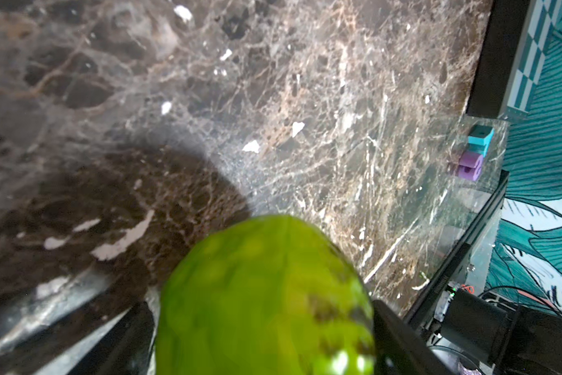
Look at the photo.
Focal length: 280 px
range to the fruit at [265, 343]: 2.5 inches
